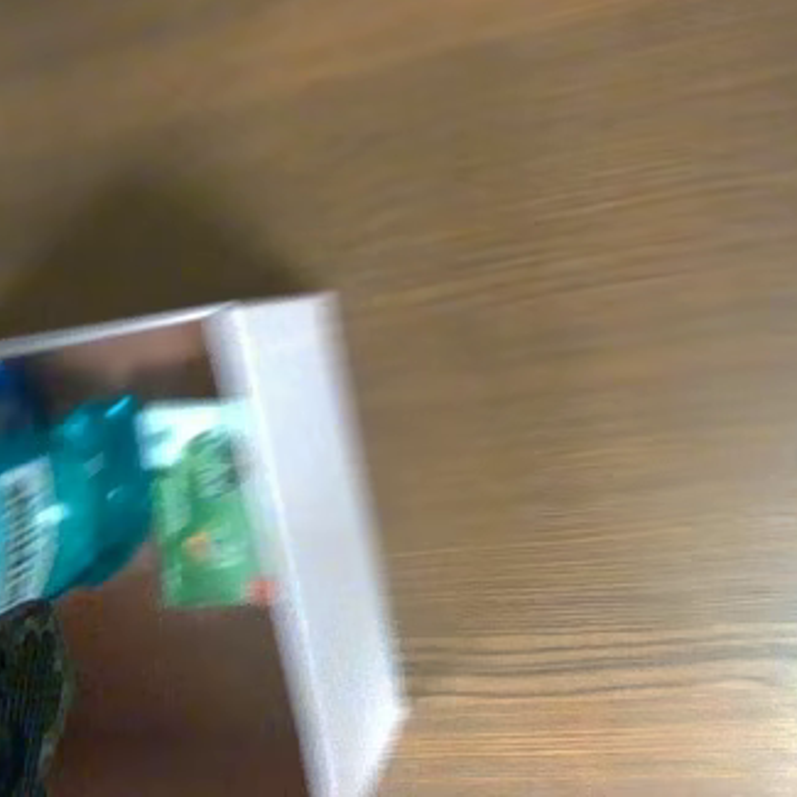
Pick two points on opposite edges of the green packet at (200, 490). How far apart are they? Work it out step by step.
Real span ≈ 8.7 cm
Edges: (187, 403), (217, 604)
Apparent span = √((217 − 187)² + (604 − 403)²) = 203 px
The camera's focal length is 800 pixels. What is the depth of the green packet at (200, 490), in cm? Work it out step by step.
Depth = focal length × real span / apparent span = 800 × 8.7 / 203 = 34.3 cm
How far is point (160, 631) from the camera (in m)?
0.37
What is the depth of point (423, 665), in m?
0.35
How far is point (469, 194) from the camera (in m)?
0.32
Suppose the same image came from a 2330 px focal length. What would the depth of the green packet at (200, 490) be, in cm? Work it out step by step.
Depth = focal length × real span / apparent span = 2330 × 8.7 / 203 = 99.9 cm
